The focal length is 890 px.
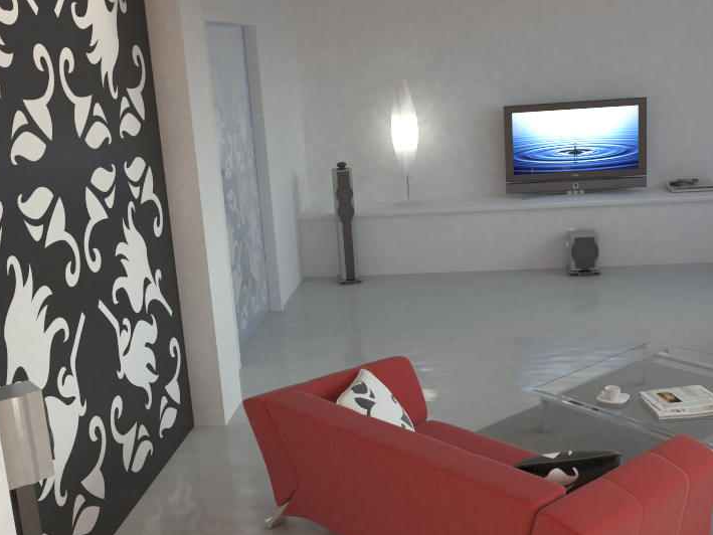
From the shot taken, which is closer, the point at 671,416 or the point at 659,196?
the point at 671,416

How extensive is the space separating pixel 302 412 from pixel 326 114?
5.98 m

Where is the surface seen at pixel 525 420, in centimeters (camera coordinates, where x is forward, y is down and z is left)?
(523, 89, -99)

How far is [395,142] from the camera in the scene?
8.92 metres

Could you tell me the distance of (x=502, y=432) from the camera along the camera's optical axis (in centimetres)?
510

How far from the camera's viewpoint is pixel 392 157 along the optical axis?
929 centimetres

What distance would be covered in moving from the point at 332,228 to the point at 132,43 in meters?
4.37

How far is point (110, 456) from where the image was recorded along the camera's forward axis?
14.1ft

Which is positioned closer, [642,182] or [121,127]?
[121,127]

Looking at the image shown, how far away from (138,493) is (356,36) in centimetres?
576

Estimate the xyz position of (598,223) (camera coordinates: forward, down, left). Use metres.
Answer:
(8.59, -0.42, -2.33)

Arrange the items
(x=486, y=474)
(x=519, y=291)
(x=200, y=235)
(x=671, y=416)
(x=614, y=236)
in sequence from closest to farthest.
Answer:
1. (x=486, y=474)
2. (x=671, y=416)
3. (x=200, y=235)
4. (x=519, y=291)
5. (x=614, y=236)

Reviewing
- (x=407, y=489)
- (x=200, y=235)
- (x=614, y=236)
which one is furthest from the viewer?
(x=614, y=236)

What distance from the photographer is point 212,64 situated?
6.50 meters

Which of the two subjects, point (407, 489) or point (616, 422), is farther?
point (616, 422)

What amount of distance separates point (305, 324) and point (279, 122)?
1.98m

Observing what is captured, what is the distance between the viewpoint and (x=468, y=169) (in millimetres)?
9217

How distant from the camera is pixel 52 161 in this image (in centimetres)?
381

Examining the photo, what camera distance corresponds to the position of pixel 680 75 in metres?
8.73

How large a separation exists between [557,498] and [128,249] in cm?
262

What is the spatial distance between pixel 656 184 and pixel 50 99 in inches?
266

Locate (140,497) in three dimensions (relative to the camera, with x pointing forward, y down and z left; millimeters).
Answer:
(4640, 1195, 1125)

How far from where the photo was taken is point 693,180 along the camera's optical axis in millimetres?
8680
